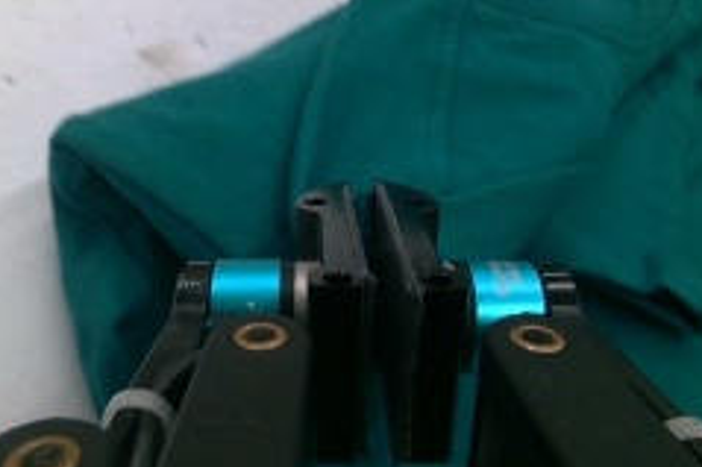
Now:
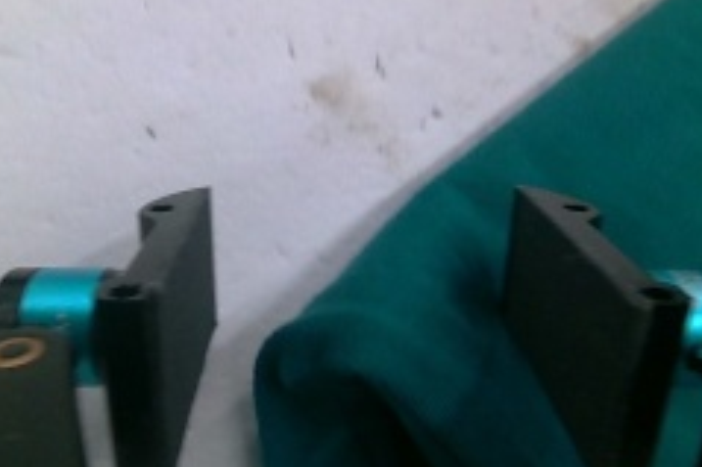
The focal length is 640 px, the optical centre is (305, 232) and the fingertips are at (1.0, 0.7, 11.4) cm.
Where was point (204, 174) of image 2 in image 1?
[50, 106]
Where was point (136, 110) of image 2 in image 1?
out of view
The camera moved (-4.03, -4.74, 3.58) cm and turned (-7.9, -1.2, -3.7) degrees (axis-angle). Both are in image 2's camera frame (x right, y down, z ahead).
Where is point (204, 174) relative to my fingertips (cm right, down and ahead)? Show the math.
Match in image 1: (50, 106)
Lens distortion: small
Corrected for the turn = (50, 106) rotated by (7.9, 1.2, 3.7) degrees = (68, -4)
Shift in y = -4 - 174 = -178 px
Pixels from centre = -4 - 232 = -236 px
Depth = (focal length × move down - pixels from centre × move ahead) / shift = (640 × (-4.74) - (-236) × 3.58) / (-178) = (-3033.6 - (-844.88)) / (-178) = -2188.72 / (-178) = 12.3 cm
Right of the camera = (x - centre x) × depth / focal length = (204 - 305) × 12.3 / 640 = -1.9 cm
Down from the camera = (y - centre y) × depth / focal length = (174 - 232) × 12.3 / 640 = -1.1 cm
From the fingertips = (right, down, depth) - fingertips = (-1.9, -1.1, 12.3) - (1.0, 0.7, 11.4) = (-2.9, -1.8, 0.9) cm
Is that point where the fingertips would close? maybe
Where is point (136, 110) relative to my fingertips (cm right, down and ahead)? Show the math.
Match in image 1: out of view, so can't triangulate
Depth ≈ 12.6 cm
Right of the camera = (x - centre x) × depth / focal length = (136 - 305) × 12.6 / 640 = -3.3 cm
Down from the camera = (y - centre y) × depth / focal length = (110 - 232) × 12.6 / 640 = -2.4 cm
From the fingertips = (right, down, depth) - fingertips = (-3.3, -2.4, 12.6) - (1.0, 0.7, 11.4) = (-4.3, -3.1, 1.2) cm
Is that point where the fingertips would close? no
